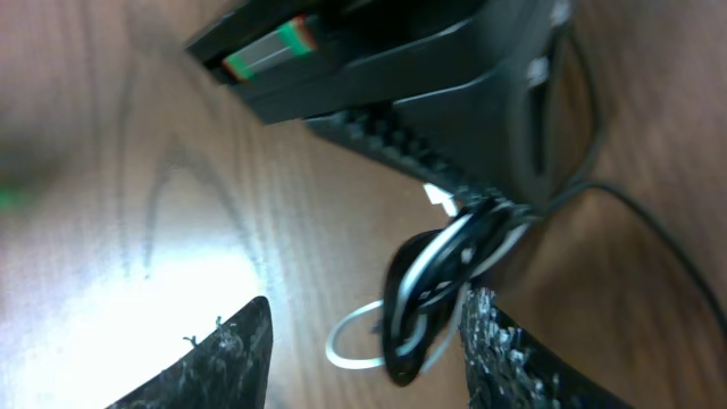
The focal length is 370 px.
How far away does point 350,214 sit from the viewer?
223 mm

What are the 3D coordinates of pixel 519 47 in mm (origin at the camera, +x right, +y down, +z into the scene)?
(27, -26, 62)

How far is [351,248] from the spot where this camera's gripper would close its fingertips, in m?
0.125

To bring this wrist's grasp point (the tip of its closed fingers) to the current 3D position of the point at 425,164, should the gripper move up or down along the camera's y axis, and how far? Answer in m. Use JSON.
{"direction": "up", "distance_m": 0.045}

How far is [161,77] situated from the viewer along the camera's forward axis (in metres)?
0.247

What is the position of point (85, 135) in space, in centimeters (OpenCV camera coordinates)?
(-18.5, -4.5, 24.6)

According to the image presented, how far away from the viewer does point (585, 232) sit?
0.210 metres

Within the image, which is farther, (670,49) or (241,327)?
(670,49)

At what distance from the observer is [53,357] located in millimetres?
227

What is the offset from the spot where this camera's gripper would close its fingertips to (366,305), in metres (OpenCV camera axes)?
(0.004, 0.024, 0.120)

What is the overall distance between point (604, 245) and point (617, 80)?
0.330 feet

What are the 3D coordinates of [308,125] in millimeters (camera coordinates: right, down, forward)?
(-13, -19, 90)

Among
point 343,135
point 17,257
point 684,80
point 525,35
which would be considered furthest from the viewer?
point 17,257

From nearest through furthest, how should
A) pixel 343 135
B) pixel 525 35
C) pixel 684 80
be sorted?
pixel 525 35 → pixel 343 135 → pixel 684 80

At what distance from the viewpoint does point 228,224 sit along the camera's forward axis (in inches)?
9.01

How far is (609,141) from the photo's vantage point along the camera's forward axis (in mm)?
215

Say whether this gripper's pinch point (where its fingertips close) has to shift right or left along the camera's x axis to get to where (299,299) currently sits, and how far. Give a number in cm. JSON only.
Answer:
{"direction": "left", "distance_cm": 3.6}

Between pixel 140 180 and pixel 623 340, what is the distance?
0.303 m

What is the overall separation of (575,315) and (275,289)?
0.564 ft

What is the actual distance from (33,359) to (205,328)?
0.369 ft

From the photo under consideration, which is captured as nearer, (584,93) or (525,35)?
(525,35)

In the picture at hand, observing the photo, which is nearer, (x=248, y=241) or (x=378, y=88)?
(x=378, y=88)

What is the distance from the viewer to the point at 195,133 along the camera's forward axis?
23.9 cm

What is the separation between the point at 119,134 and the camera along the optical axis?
244 millimetres

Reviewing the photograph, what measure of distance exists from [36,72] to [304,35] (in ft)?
0.964

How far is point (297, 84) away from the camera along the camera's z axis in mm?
80

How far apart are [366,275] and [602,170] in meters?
0.151
